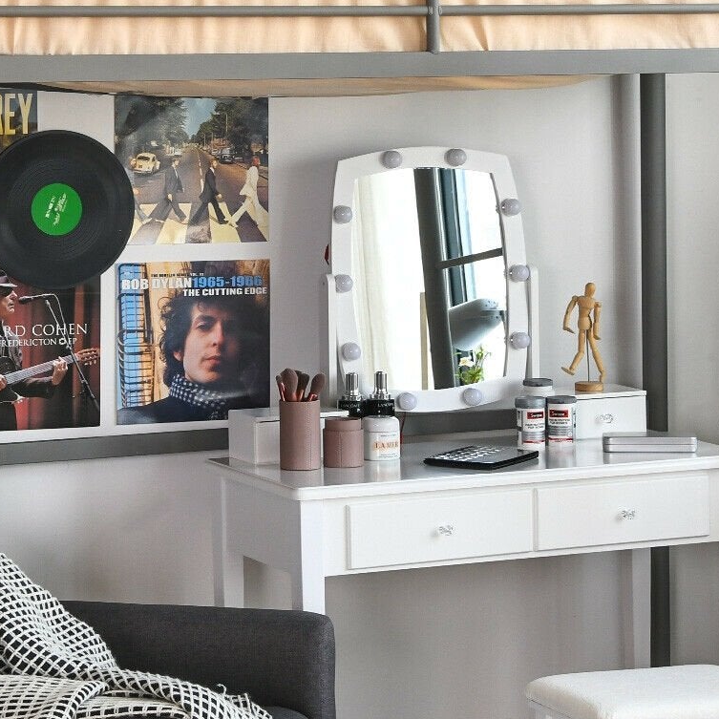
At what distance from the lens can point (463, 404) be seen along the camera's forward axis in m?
4.22

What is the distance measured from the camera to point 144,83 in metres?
3.37

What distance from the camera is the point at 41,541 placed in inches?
157

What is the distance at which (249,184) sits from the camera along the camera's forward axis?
4.10 meters

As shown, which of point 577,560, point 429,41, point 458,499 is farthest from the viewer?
point 577,560

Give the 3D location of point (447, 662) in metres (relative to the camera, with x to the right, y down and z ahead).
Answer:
(0.19, 0.66, 4.36)

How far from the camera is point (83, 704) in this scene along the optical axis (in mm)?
2877

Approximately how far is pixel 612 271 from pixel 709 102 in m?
0.45

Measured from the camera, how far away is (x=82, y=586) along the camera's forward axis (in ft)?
13.3

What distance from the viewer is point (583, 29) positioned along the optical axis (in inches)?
123

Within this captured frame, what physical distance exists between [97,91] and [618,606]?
65.6 inches

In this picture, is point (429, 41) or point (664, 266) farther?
point (664, 266)

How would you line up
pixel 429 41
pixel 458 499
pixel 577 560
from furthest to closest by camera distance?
pixel 577 560 → pixel 458 499 → pixel 429 41

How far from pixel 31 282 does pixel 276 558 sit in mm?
742

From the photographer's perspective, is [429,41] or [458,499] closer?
[429,41]

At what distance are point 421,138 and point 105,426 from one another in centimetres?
91

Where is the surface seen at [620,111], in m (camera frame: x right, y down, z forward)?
(0.57, -0.54, 4.44)

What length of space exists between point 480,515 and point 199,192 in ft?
2.89

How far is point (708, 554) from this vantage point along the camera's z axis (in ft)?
15.1

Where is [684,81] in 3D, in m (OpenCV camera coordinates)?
(0.72, -0.62, 4.51)

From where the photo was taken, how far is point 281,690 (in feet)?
11.0

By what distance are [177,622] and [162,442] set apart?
69 cm
